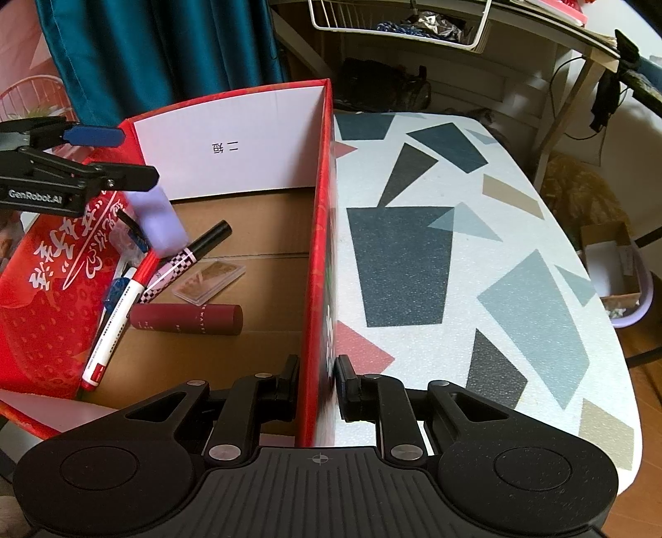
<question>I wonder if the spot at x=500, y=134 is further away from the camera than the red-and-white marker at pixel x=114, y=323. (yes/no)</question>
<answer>yes</answer>
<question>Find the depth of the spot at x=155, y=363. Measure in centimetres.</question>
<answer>22.4 cm</answer>
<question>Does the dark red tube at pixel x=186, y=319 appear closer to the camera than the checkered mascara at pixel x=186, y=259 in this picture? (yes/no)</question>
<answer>yes</answer>
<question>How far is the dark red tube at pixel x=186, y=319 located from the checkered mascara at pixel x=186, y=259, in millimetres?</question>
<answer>72 mm</answer>
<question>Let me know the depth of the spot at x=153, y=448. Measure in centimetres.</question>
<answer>5.2 cm</answer>
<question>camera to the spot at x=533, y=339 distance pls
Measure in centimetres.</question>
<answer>21.9 cm</answer>
